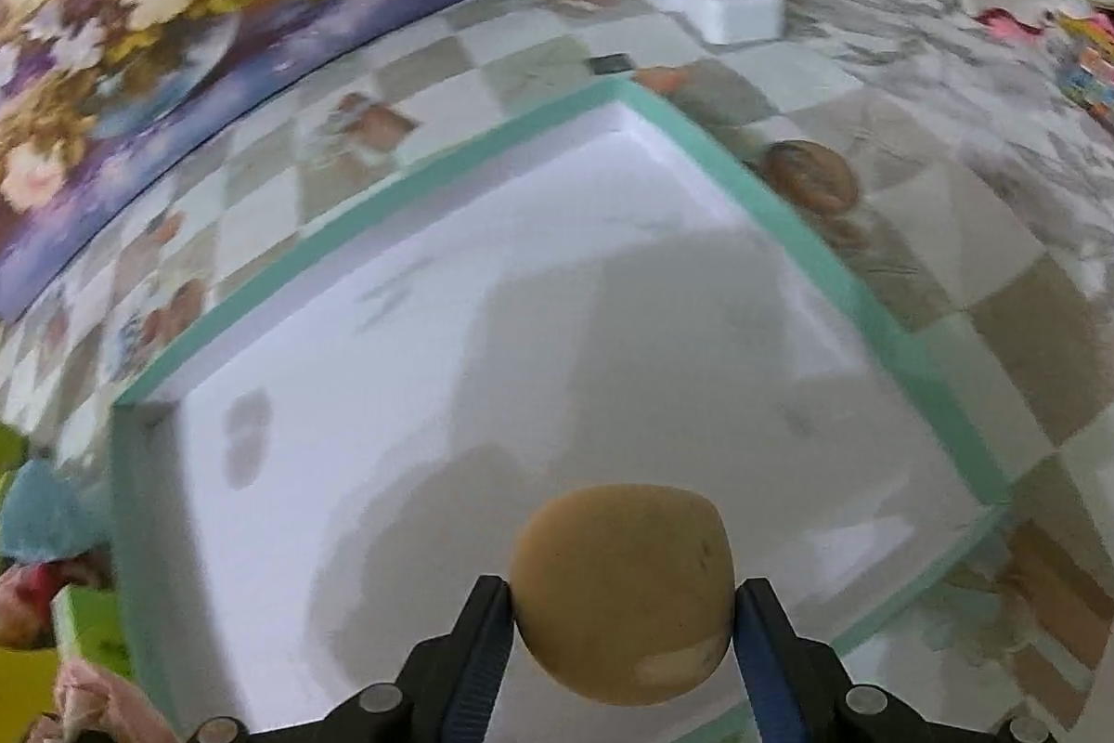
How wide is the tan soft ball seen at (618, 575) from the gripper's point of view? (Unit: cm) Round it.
Just about 5 cm.
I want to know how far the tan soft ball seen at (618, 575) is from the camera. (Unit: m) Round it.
The depth is 0.11 m.
